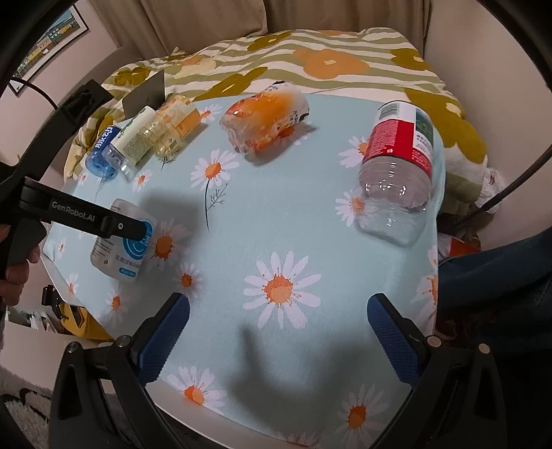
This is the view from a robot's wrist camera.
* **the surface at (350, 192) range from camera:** 19 cm.
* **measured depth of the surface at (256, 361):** 15 cm.
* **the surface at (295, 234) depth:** 19 cm.
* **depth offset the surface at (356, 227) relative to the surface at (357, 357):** 4 cm.
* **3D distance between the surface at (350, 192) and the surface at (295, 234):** 7 cm.
